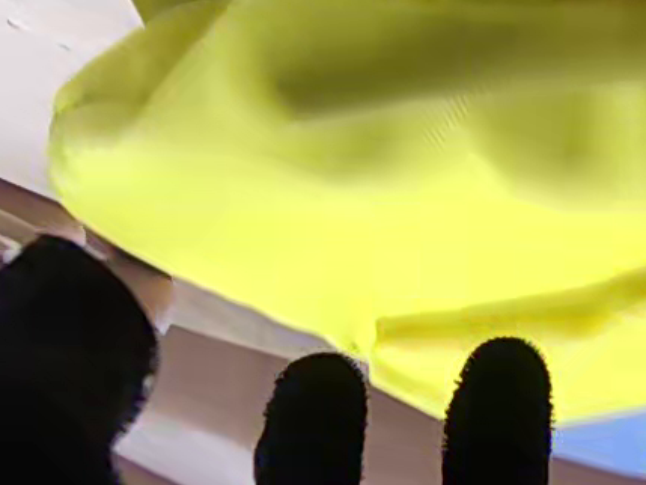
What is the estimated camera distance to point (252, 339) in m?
0.79

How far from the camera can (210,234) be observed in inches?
10.24

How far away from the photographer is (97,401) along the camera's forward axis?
7.8cm

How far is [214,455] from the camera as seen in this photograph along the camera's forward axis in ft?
2.43

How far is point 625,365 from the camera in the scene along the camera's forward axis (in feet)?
0.72

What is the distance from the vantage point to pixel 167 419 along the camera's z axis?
77.1 cm

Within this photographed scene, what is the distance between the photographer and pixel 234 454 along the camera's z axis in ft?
2.38

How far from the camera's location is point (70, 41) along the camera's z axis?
0.46m

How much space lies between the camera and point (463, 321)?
25.9 centimetres
